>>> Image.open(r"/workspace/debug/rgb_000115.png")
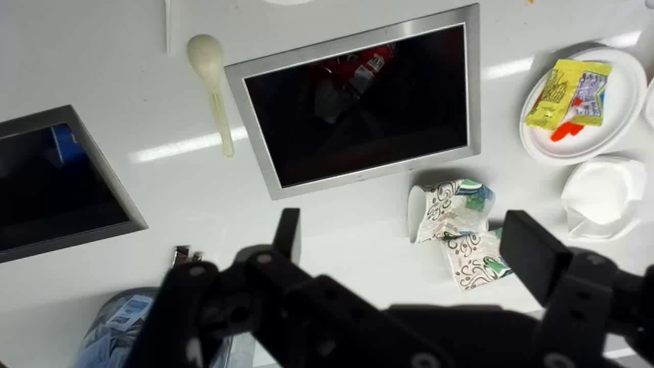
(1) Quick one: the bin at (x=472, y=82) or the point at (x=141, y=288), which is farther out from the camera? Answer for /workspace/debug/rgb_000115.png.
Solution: the point at (x=141, y=288)
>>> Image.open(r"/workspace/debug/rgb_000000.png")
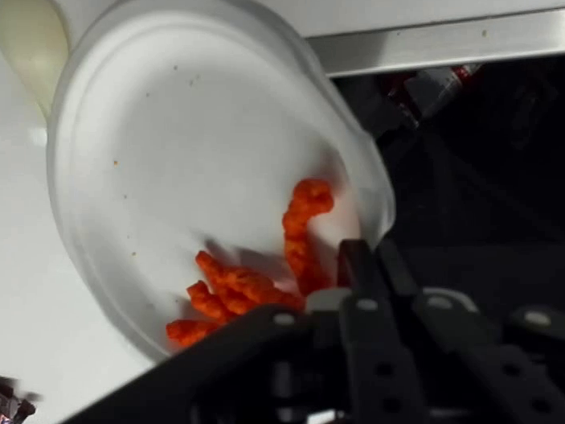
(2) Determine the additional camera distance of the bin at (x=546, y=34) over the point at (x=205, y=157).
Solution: 1.5 inches
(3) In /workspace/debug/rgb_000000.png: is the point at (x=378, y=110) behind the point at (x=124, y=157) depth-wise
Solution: yes
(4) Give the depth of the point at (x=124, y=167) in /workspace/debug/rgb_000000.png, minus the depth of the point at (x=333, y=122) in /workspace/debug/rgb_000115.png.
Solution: -10.2 inches
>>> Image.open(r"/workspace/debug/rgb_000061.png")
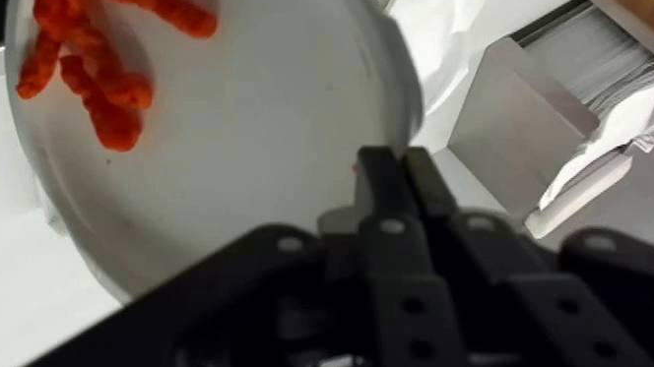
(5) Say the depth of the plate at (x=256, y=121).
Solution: 7.6 inches
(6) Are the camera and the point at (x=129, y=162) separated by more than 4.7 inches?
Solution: yes
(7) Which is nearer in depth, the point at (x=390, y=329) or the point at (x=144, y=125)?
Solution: the point at (x=390, y=329)
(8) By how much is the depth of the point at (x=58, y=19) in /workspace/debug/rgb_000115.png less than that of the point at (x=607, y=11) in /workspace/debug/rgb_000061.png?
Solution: 10.2 inches
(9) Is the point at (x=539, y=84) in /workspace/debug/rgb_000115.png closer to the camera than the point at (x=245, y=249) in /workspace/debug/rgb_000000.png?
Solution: no
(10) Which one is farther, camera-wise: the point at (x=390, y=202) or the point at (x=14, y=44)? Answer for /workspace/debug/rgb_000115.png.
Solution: the point at (x=390, y=202)
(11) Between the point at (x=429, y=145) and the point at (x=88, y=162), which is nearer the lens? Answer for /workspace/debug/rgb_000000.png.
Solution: the point at (x=88, y=162)
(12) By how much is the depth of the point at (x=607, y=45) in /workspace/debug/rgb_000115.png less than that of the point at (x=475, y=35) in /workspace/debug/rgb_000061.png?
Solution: 5.9 inches
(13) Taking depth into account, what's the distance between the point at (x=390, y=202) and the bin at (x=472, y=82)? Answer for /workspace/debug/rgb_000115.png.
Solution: 7.5 inches
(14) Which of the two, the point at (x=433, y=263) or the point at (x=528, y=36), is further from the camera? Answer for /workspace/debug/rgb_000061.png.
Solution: the point at (x=528, y=36)
